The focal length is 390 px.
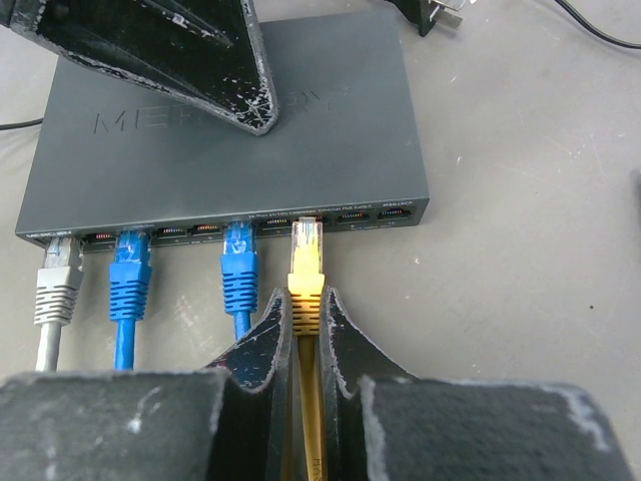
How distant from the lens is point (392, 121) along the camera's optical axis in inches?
6.22

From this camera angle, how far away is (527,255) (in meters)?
0.16

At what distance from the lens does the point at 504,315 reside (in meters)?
0.15

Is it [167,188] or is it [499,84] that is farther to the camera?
[499,84]

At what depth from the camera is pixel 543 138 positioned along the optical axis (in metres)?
0.18

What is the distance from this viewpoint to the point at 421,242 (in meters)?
0.17

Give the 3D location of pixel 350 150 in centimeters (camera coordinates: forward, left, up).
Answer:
(15.4, -1.2, 3.7)

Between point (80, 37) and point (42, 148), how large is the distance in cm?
7.3

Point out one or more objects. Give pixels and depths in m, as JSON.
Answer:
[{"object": "grey plug", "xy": [61, 281], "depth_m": 0.150}, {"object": "yellow plug", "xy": [306, 266], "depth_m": 0.145}, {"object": "dark grey switch box", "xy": [229, 150], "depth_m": 0.158}]

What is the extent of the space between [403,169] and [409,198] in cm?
1.3

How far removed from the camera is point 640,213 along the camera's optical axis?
16.2 centimetres

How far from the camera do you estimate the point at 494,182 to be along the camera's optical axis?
172mm

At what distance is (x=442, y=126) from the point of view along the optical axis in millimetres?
186

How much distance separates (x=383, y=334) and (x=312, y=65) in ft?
0.39

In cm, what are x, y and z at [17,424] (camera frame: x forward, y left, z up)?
(3.1, 2.4, -1.4)

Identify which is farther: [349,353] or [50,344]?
[50,344]

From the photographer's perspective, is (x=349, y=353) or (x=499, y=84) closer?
(x=349, y=353)

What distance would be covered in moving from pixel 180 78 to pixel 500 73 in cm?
15.4
